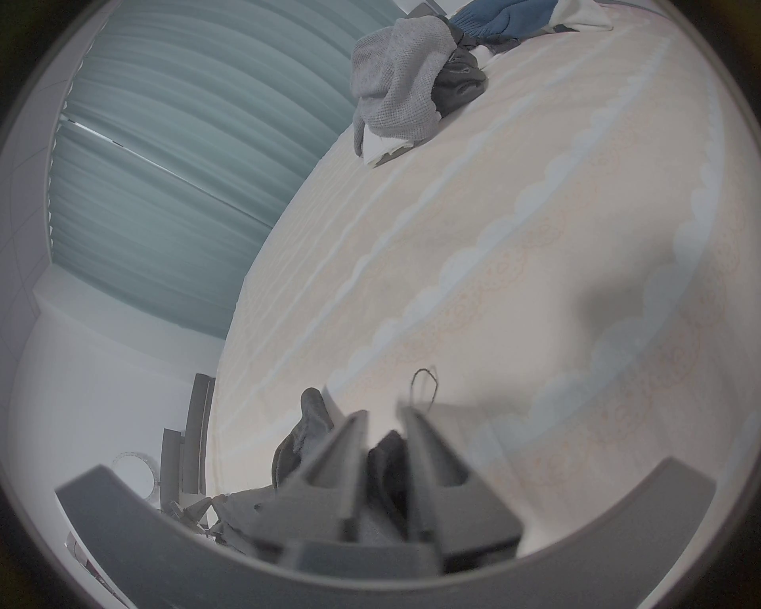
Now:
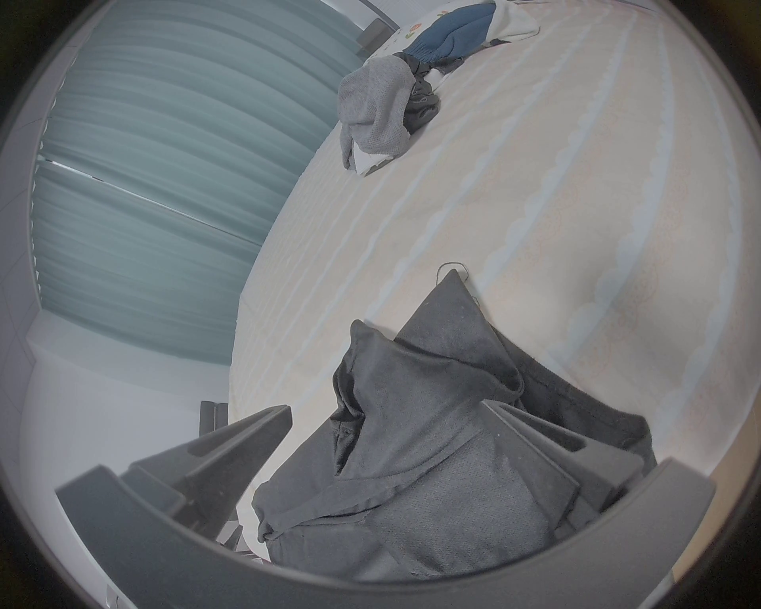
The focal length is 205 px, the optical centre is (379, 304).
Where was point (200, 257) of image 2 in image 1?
[209, 231]
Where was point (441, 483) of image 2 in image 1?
out of view
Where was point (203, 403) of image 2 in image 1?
[198, 376]
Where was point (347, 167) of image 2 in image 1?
[359, 153]
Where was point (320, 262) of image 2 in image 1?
[302, 273]
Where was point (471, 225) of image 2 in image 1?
[528, 299]
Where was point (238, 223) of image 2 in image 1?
[251, 200]
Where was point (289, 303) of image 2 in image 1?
[268, 312]
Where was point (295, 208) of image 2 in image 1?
[304, 194]
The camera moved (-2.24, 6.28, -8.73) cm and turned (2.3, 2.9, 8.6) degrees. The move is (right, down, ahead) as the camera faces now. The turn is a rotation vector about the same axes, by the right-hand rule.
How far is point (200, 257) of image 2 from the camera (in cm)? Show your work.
In image 1: (209, 231)
Lens distortion: too large to triangulate
Estimated depth ≈ 126.2 cm
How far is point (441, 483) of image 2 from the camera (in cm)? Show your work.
In image 1: out of view, so can't triangulate
Estimated depth ≈ 11.8 cm
